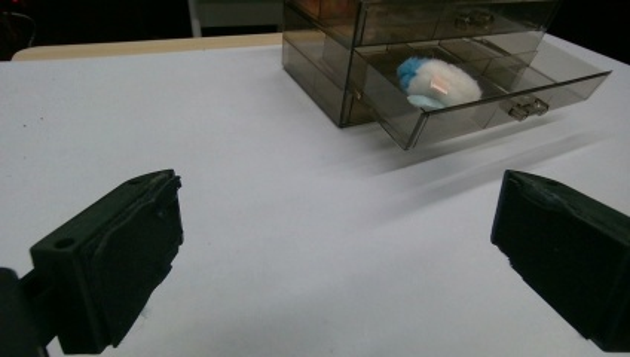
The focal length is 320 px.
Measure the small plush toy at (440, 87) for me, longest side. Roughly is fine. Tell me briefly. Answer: The object referred to as the small plush toy at (440, 87) is roughly 5 centimetres long.
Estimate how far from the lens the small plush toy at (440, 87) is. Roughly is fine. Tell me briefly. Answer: In this image, the depth of the small plush toy at (440, 87) is roughly 20 centimetres.
